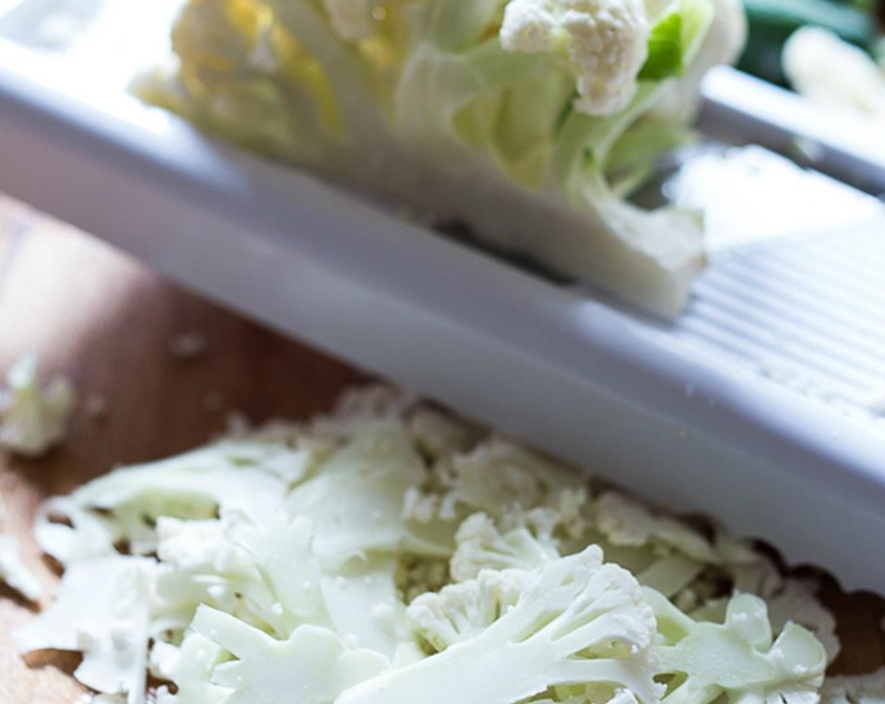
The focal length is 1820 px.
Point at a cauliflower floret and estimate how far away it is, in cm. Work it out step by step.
Position in the image: (464, 608)
Edge pixels: (414, 632), (524, 575)
Apparent size = √((524 − 414)² + (632 − 575)²) = 124 px
True size ≈ 2.4 cm
Depth = focal length × true size / apparent size = 1820 × 2.4 / 124 = 35.2 cm
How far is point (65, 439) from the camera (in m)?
0.428
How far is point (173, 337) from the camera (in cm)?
45.8
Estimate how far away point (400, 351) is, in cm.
40.7
